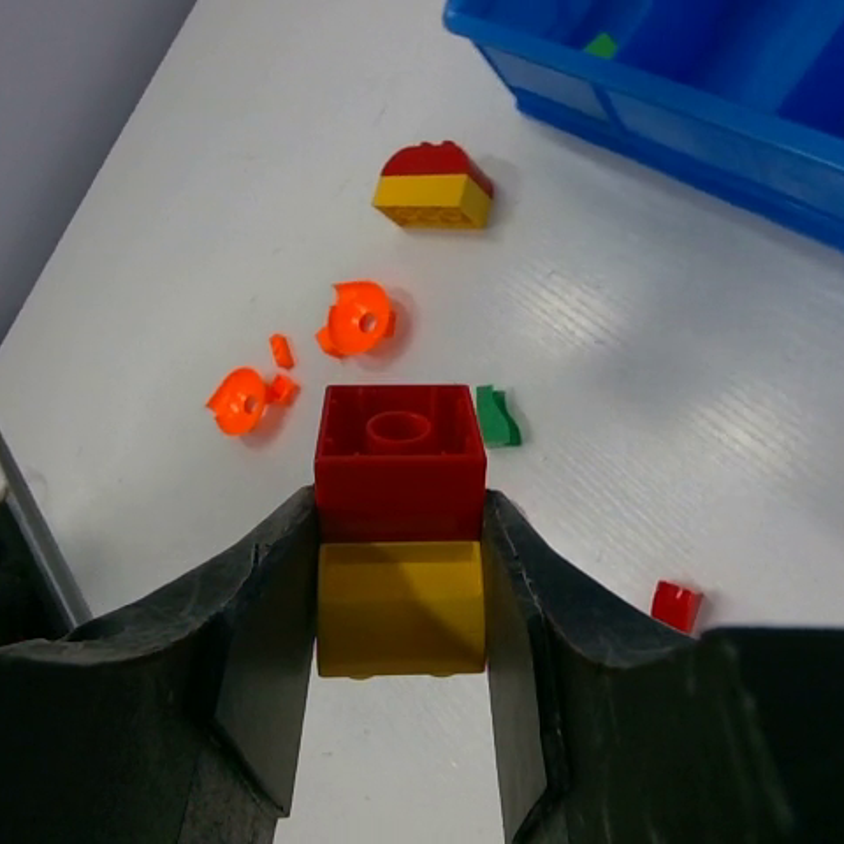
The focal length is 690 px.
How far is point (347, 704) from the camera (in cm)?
39.4
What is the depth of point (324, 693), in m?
0.404
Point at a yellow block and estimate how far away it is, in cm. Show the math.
Position in the image: (400, 602)
Edge pixels: (399, 544), (401, 674)
Size in the image = √((401 - 399)² + (674 - 544)²) = 130 px
Physical size ≈ 2.4 cm
Depth = focal length × physical size / size in the image = 690 × 2.4 / 130 = 12.7 cm
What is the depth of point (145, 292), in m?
0.584
